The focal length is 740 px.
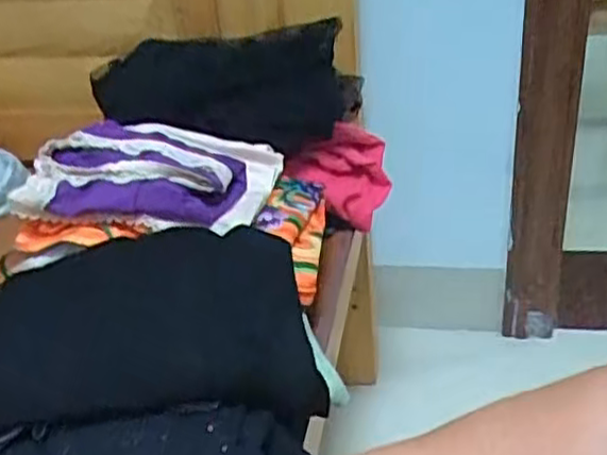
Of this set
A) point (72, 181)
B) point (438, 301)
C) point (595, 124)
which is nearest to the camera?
point (72, 181)

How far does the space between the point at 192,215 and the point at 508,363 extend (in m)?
0.84

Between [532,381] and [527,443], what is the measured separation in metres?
0.96

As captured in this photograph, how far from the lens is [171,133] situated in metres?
0.68

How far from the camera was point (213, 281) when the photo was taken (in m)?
0.56

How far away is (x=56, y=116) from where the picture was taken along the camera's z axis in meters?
1.03

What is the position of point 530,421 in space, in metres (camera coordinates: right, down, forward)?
(0.123, 0.105, 0.394)

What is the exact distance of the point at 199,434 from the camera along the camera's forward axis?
0.48 m

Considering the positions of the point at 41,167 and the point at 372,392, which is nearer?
the point at 41,167

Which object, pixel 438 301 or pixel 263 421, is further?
pixel 438 301

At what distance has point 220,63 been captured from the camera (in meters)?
0.76

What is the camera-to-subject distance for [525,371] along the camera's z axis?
1.28m

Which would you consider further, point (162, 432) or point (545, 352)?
point (545, 352)

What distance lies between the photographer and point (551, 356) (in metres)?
1.27

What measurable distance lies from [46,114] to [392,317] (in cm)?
63.6

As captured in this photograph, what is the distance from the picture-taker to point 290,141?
78.5 centimetres

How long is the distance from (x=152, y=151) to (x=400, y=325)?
74.5 centimetres

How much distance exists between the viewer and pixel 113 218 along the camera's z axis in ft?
2.00

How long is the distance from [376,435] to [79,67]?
80.5cm

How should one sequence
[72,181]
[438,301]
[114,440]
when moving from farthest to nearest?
[438,301] > [72,181] > [114,440]

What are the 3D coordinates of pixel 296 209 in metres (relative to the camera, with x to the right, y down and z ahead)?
(-0.007, -0.016, 0.663)

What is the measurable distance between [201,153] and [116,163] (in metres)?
0.07

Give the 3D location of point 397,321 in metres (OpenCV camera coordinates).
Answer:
(0.161, 0.162, 1.259)
